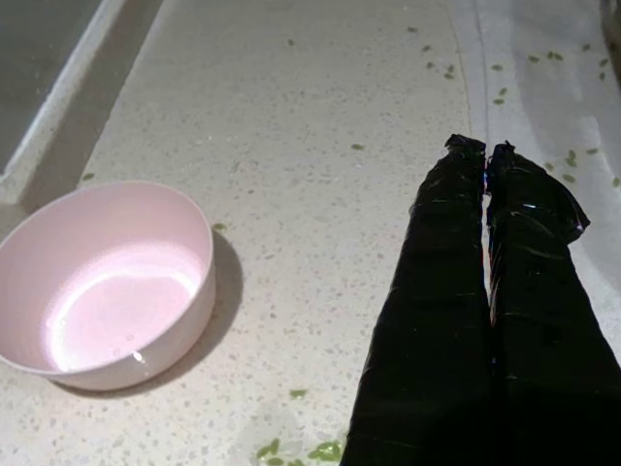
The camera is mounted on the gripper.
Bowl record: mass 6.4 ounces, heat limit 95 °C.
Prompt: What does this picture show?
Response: A pale pink bowl sits on a speckled light countertop with small green bits scattered around and two black-wrapped gripper fingers reaching in.

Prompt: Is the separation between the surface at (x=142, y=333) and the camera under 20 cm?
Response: No

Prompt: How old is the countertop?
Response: I can't tell the countertop's age from the photo.

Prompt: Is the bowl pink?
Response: Yes, it's pale pink.

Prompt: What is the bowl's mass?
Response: The bowl's mass is 6.4 ounces.

